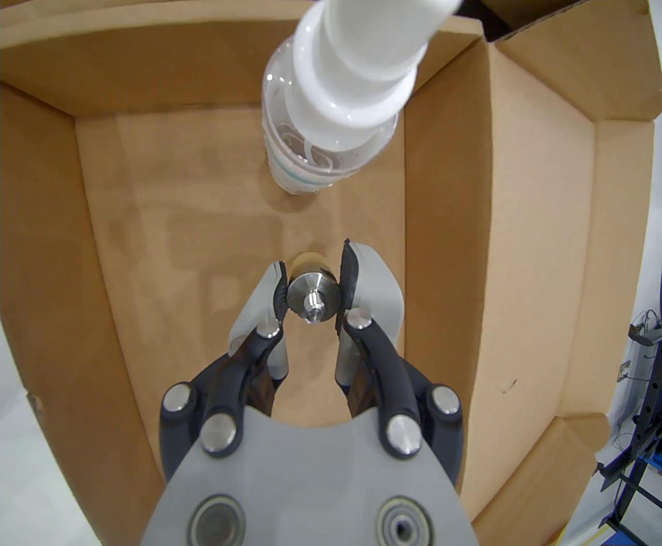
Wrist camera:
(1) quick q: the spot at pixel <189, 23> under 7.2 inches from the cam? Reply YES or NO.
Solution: YES
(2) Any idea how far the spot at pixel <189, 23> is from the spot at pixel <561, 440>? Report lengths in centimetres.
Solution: 44.1 centimetres
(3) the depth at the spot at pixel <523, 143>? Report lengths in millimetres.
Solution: 122 millimetres
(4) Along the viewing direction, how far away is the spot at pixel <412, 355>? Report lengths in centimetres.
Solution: 19.2 centimetres
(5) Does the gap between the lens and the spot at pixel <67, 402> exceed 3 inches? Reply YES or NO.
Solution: YES
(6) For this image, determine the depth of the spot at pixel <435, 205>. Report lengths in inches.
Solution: 5.8 inches
